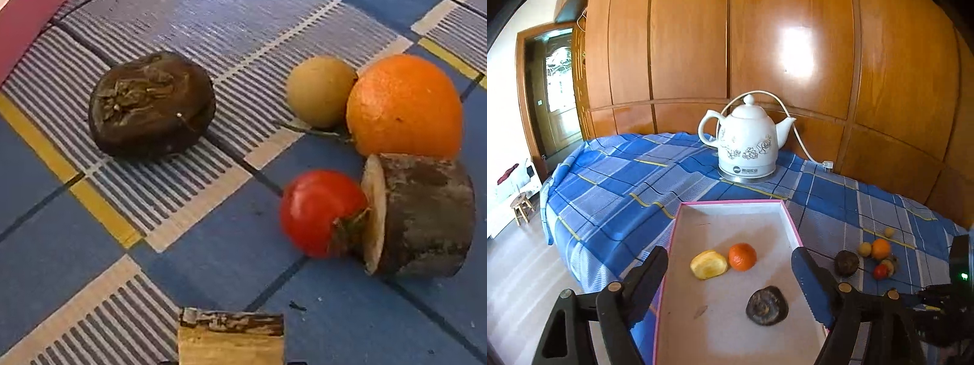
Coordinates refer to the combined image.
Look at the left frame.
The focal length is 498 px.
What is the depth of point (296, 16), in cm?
21.3
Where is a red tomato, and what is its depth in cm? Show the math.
Pixel: (323, 214)
Edge pixels: (323, 170), (323, 258)
Span in the image = 258 - 170 = 88 px
Physical span: about 2.5 cm
Depth = focal length * physical span / span in the image = 498 * 2.5 / 88 = 14.1 cm
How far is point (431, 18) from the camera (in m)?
0.210
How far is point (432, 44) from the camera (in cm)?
20.2
